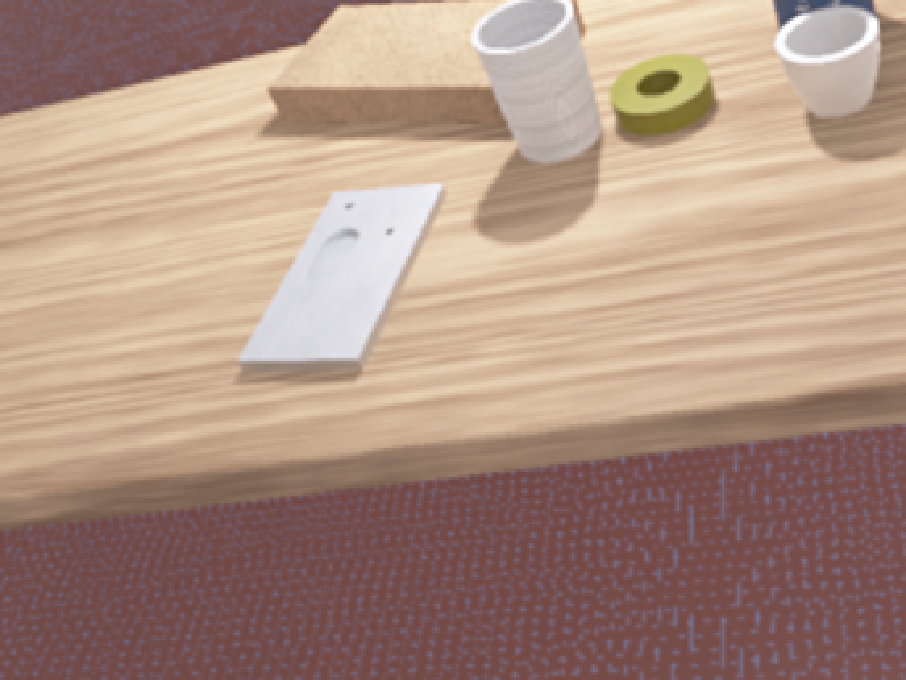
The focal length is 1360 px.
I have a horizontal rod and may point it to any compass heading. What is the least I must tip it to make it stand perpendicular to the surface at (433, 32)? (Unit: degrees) 90 deg
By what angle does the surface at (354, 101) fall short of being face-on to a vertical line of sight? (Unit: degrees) 88 deg
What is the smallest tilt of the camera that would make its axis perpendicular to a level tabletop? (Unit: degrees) 51 deg
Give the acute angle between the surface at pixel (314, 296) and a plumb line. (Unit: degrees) 89 deg
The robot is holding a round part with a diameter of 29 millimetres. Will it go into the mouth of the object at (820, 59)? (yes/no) yes
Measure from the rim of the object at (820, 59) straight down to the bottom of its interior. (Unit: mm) 47 millimetres
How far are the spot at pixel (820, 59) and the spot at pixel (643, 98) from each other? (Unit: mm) 133 millimetres
